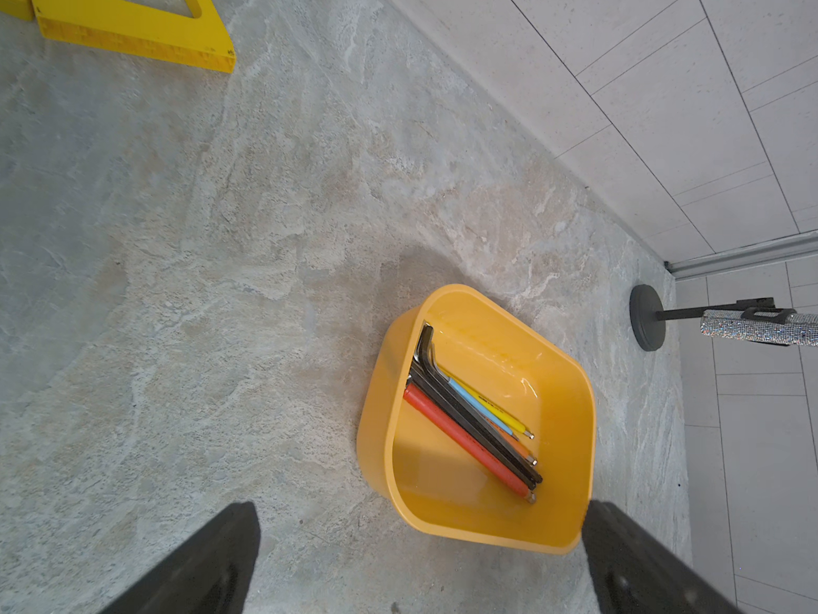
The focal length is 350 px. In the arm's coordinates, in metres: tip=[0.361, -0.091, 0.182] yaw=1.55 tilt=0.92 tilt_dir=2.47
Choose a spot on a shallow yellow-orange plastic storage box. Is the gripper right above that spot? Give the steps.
Shallow yellow-orange plastic storage box: at (453, 501)
Spot straight below the gripper: (257, 448)
Gap right in the image: about 0.165 m
Gap up in the image: about -0.054 m
Image right, in the arm's axes = (cos(yaw), sin(yaw)) = (cos(1.55), sin(1.55)) = (0.021, 1.000)
Image up, in the arm's axes = (-sin(yaw), cos(yaw)) = (-1.000, 0.021)
Move = gap right * image right + gap up * image up = 0.165 * (0.021, 1.000) + (-0.054) * (-1.000, 0.021) = (0.057, 0.164) m
Target = tip + move = (0.361, -0.091) + (0.057, 0.164) = (0.418, 0.073) m
Length of the move = sqrt(0.057^2 + 0.164^2) = 0.174 m
Lined up (within 0.02 m)? 0.174 >= 0.02, so no
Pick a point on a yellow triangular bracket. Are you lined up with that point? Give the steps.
Yellow triangular bracket: at (88, 18)
Spot straight below the gripper: (257, 448)
Gap right in the image: about -0.111 m
Gap up in the image: about 0.218 m
Image right, in the arm's axes = (cos(yaw), sin(yaw)) = (cos(1.55), sin(1.55)) = (0.021, 1.000)
Image up, in the arm's axes = (-sin(yaw), cos(yaw)) = (-1.000, 0.021)
Move = gap right * image right + gap up * image up = -0.111 * (0.021, 1.000) + 0.218 * (-1.000, 0.021) = (-0.220, -0.106) m
Target = tip + move = (0.361, -0.091) + (-0.220, -0.106) = (0.141, -0.197) m
Length of the move = sqrt((-0.220)^2 + (-0.106)^2) = 0.244 m
Lined up (within 0.02 m)? 0.244 >= 0.02, so no
